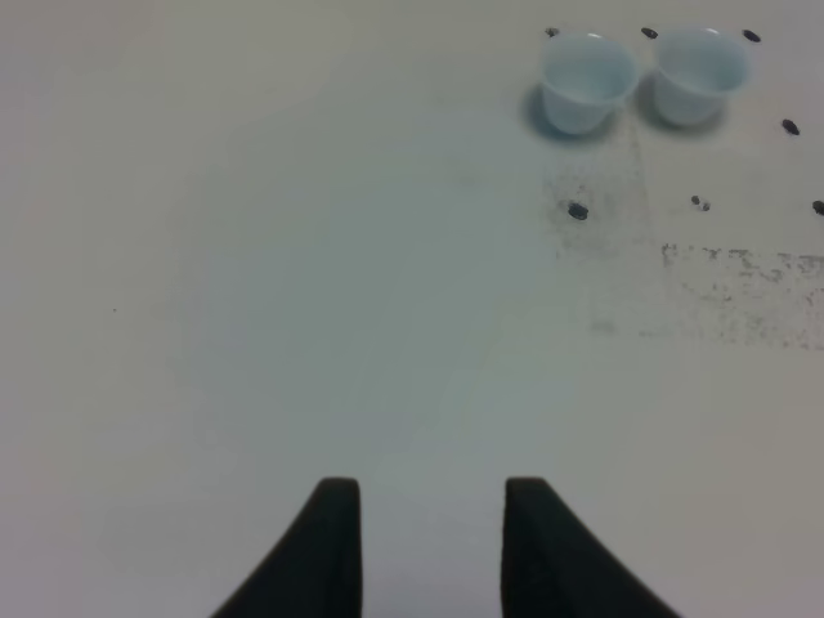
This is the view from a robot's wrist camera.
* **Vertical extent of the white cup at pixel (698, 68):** 4 cm
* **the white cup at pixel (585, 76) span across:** 5 cm
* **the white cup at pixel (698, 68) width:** 5 cm
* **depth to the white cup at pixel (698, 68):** 47 cm
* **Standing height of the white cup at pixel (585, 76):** 4 cm
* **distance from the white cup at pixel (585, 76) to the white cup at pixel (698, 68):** 7 cm
